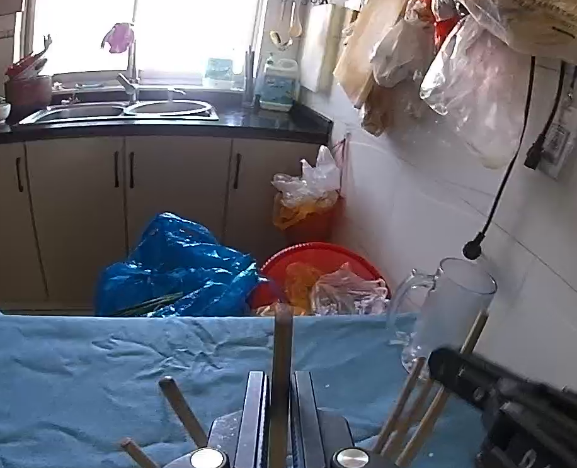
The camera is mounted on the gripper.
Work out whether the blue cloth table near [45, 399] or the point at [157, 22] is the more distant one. The point at [157, 22]
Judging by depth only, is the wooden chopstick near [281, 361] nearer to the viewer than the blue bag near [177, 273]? Yep
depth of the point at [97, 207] Approx. 126.9 cm
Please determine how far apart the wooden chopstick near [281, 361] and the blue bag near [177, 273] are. Approx. 71.8 cm
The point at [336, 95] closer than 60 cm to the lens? Nope
